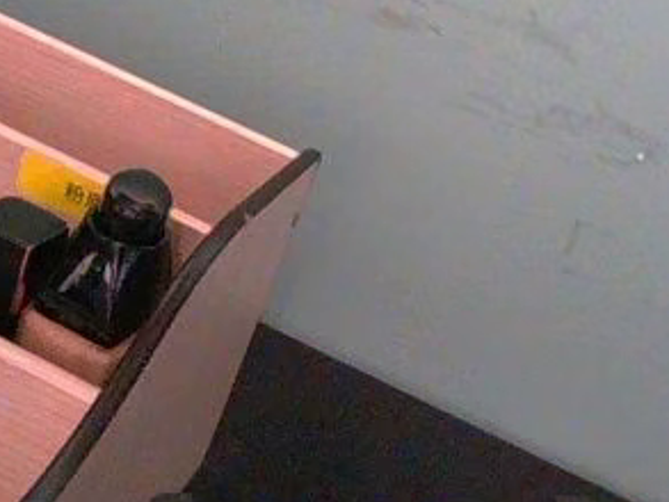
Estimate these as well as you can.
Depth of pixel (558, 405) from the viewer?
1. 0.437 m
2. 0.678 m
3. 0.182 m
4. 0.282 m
1. 0.437 m
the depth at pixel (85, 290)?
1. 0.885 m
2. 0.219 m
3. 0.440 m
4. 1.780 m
2. 0.219 m
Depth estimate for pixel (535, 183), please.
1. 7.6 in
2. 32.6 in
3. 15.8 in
3. 15.8 in
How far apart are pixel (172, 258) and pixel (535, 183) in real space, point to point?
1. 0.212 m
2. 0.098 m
1. 0.212 m
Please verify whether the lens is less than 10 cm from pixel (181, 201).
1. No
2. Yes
1. No
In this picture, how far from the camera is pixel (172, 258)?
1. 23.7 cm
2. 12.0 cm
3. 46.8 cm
1. 23.7 cm
